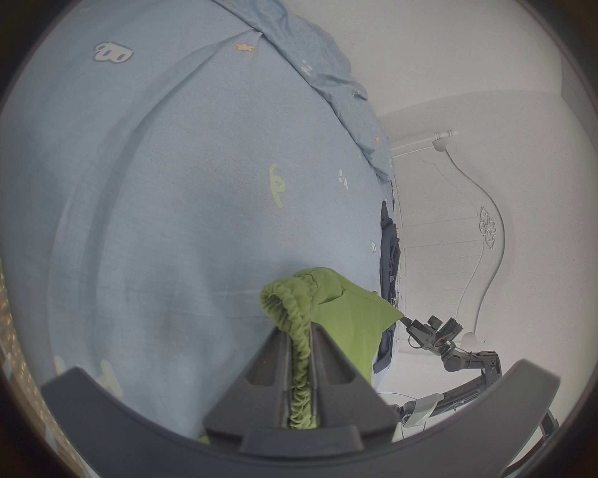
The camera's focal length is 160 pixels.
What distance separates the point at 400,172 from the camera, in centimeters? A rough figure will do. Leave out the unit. 96
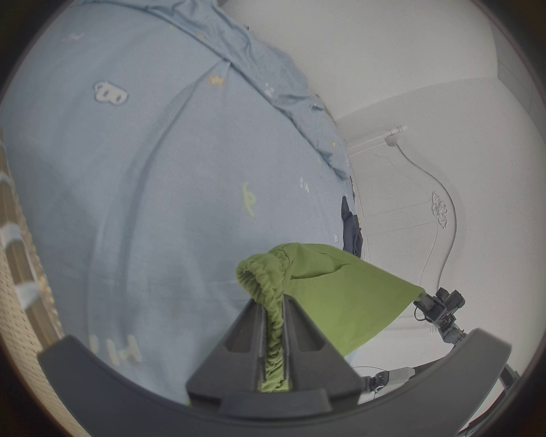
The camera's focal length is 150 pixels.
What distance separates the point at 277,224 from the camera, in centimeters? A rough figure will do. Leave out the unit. 25
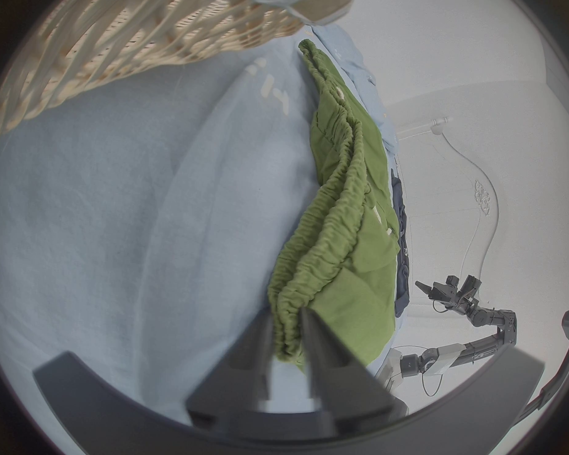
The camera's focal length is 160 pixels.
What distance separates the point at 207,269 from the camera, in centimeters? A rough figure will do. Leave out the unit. 7
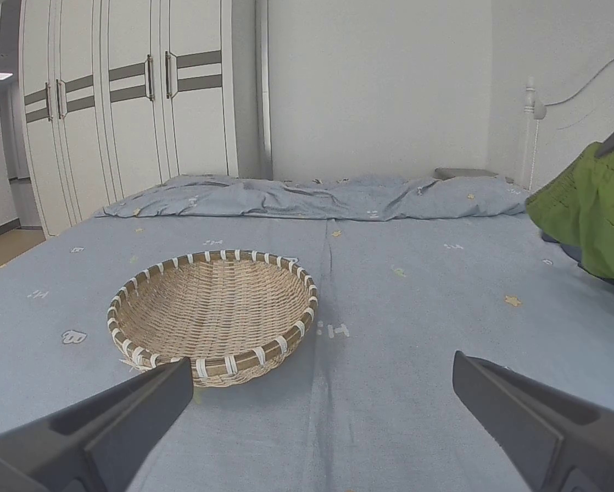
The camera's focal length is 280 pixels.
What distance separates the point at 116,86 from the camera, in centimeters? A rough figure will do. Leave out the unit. 123
